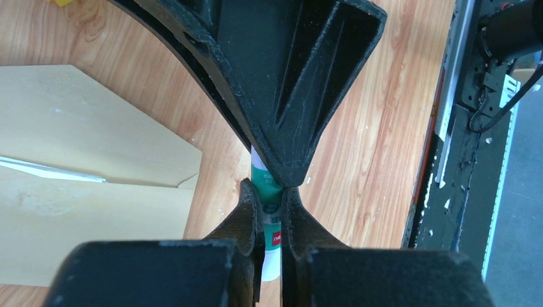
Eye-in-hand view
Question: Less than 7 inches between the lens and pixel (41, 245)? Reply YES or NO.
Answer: NO

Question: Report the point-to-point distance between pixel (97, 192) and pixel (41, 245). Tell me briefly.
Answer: Around 2.1 inches, point to point.

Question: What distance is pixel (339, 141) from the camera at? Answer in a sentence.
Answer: It's about 11.7 inches away.

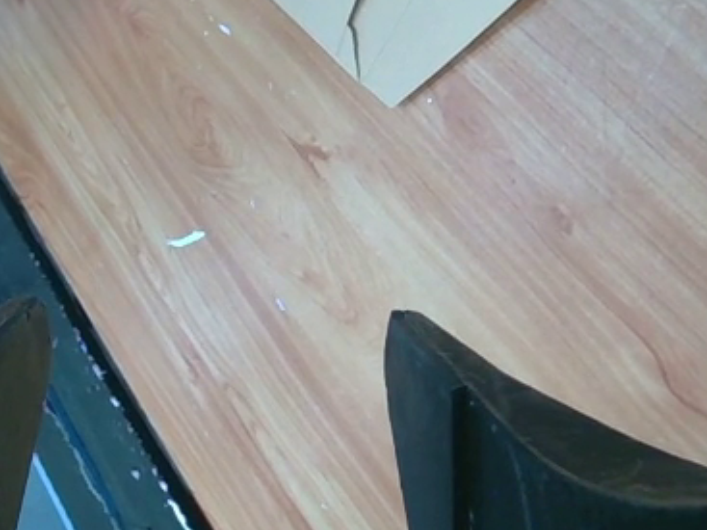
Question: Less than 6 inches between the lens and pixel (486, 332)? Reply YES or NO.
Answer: NO

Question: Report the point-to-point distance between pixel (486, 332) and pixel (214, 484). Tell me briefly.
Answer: Around 7.7 inches, point to point.

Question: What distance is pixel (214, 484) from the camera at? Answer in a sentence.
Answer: It's about 16.8 inches away.

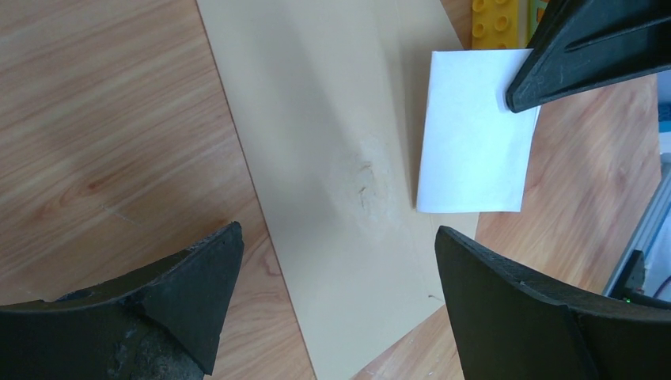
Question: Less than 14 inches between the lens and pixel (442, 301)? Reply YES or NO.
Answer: YES

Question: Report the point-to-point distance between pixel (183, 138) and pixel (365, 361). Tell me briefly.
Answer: Around 6.5 inches, point to point.

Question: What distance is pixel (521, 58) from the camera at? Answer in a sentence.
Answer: It's about 7.0 inches away.

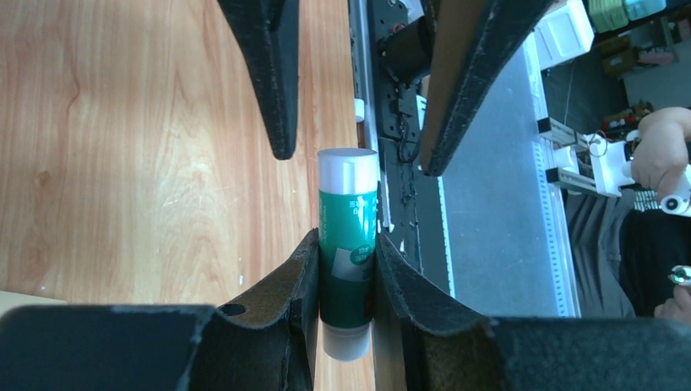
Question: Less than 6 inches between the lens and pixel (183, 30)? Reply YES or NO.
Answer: NO

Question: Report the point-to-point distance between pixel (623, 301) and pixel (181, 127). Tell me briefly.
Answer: Around 45.4 inches, point to point.

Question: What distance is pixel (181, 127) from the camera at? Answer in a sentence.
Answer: It's about 10.9 inches away.

